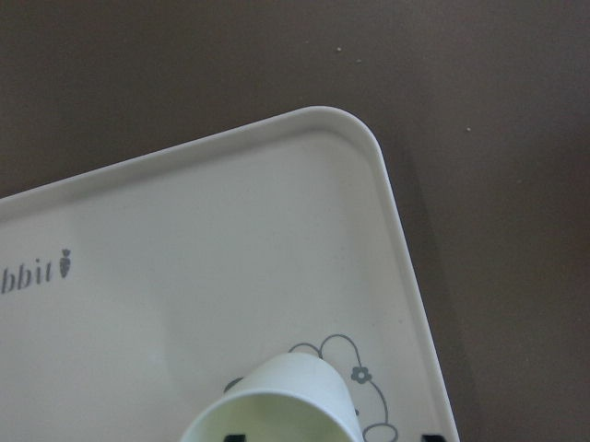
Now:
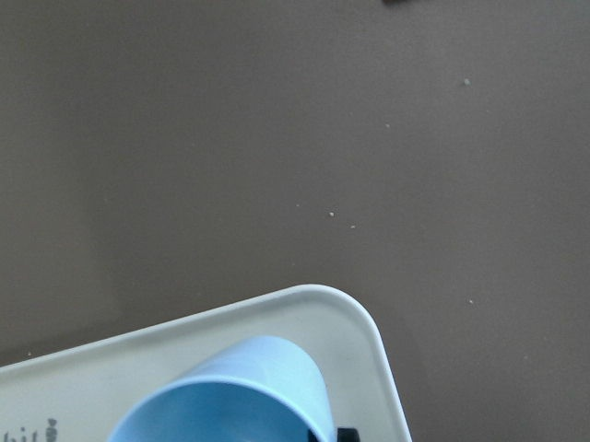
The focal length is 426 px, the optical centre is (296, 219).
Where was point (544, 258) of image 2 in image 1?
[539, 88]
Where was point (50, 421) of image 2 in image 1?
[64, 252]
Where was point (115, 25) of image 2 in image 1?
out of view
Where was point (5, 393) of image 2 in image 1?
[22, 227]
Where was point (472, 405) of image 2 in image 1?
[467, 229]
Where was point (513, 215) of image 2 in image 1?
[510, 49]
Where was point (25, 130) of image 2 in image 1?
out of view
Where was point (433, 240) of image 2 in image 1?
[435, 73]
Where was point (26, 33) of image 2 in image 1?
out of view
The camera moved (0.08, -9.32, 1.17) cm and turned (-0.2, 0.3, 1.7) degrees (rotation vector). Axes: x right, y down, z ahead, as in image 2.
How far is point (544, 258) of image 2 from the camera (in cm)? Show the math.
In image 1: (539, 88)
Lens distortion: small
Corrected for the turn = (539, 88) rotated by (0.2, -0.3, -1.7) degrees = (532, 80)
Parallax in y = 80 - 258 = -178 px
Pixels from centre = 80 - 219 = -139 px
Depth = (focal length · move down - pixels from centre · move ahead) / parallax = (426 · (-9.32) - (-139) · 1.17) / (-178) = (-3970.32 - (-162.63)) / (-178) = -3807.69 / (-178) = 21.4 cm
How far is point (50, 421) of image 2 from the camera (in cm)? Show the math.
In image 1: (64, 252)
Lens distortion: small
Corrected for the turn = (64, 252) rotated by (0.2, -0.3, -1.7) degrees = (62, 258)
Parallax in y = 258 - 421 = -163 px
Pixels from centre = 258 - 219 = 39 px
Depth = (focal length · move down - pixels from centre · move ahead) / parallax = (426 · (-9.32) - 39 · 1.17) / (-163) = (-3970.32 - 45.63) / (-163) = -4015.95 / (-163) = 24.6 cm
